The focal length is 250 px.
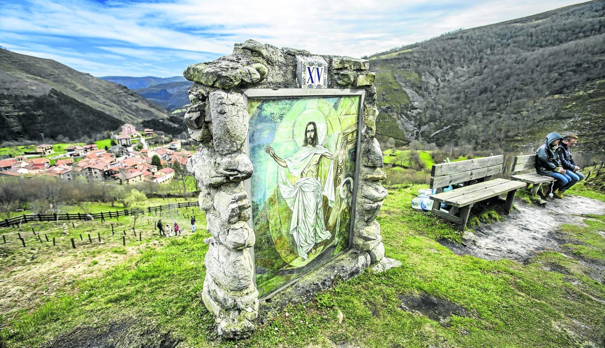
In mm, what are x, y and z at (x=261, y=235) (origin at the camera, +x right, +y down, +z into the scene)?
(-627, 930, 3793)

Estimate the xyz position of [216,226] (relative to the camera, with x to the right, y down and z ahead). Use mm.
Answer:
(-1183, 724, 3455)

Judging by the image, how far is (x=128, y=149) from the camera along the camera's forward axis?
68312 mm

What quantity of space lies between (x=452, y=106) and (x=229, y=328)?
67302 mm

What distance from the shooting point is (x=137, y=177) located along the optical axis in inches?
1759

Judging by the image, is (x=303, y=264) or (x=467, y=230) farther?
(x=467, y=230)

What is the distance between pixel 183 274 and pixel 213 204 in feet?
8.77

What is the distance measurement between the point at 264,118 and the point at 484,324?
4.68 metres

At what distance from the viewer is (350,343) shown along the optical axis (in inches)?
142

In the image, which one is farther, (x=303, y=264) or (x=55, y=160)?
(x=55, y=160)

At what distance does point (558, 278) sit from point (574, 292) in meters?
0.40

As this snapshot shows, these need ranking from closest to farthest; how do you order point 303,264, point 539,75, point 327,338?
point 327,338 → point 303,264 → point 539,75

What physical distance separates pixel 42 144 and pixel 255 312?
93.1 meters

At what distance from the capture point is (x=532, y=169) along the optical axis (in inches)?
344

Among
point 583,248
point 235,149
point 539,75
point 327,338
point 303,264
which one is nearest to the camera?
point 235,149

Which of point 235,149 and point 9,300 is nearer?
point 235,149

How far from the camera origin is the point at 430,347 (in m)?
3.57

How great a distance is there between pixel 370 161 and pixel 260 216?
2481 millimetres

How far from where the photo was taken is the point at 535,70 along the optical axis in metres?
49.6

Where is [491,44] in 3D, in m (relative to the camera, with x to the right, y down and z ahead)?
(56.95, -39.19, 75.25)

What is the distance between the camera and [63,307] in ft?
14.6

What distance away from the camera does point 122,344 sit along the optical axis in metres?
3.60

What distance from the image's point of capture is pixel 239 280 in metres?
3.46
